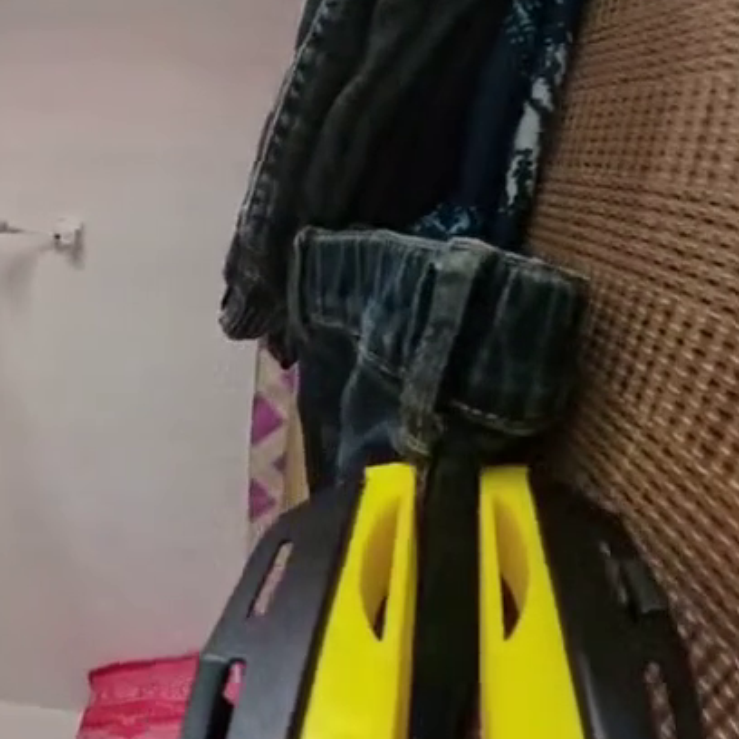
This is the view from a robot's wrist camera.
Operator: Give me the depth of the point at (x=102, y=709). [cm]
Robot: Maybe 285.2cm.
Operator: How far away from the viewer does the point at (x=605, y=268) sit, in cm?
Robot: Maybe 24.7cm.
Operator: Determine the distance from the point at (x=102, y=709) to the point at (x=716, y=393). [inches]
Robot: Close to 159.8in.
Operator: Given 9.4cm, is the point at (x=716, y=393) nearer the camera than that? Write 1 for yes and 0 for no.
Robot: 0
